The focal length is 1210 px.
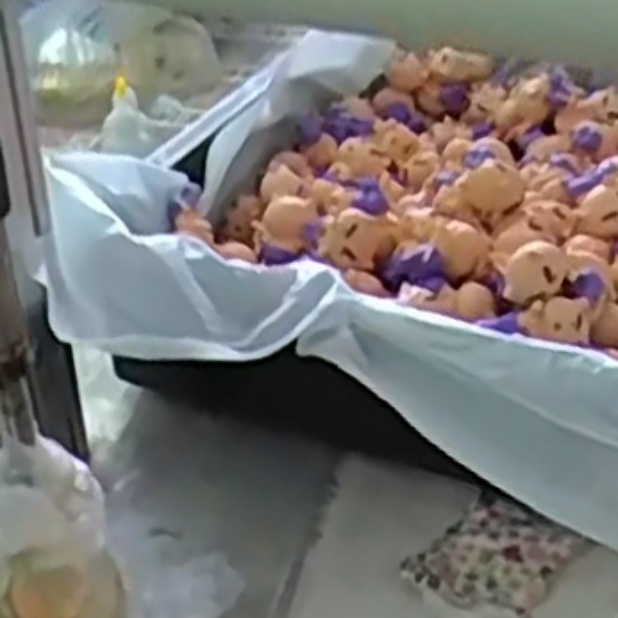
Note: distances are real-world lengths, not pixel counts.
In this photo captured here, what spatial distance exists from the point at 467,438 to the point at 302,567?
4.14 inches

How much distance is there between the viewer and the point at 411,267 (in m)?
0.58

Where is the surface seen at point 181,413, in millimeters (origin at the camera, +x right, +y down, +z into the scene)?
(-64, 52, 604)

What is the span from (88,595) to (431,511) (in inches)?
7.24

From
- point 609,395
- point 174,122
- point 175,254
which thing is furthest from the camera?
point 174,122

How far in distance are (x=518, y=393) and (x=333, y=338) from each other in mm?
81

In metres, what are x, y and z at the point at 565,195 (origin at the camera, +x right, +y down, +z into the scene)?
(0.139, -0.062, 0.657)

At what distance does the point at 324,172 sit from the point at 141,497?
263mm

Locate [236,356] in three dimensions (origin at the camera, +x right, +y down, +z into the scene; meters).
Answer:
(-0.030, 0.020, 0.502)

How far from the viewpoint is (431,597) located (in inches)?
20.18

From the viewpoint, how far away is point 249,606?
51.2cm

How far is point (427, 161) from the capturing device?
29.87 inches

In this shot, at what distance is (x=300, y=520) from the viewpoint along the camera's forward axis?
1.857 feet

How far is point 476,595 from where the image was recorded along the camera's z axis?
518mm

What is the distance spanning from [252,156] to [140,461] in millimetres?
235

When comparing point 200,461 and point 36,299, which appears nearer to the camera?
point 36,299

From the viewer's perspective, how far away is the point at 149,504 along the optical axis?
56.2 cm

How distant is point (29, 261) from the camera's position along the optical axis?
0.50 meters

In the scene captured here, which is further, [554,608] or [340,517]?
[340,517]

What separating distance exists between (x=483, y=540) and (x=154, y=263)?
7.53 inches

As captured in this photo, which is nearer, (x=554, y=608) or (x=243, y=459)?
(x=554, y=608)

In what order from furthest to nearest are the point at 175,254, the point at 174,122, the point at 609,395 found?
the point at 174,122 > the point at 175,254 > the point at 609,395

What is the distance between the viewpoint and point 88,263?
54.2 cm
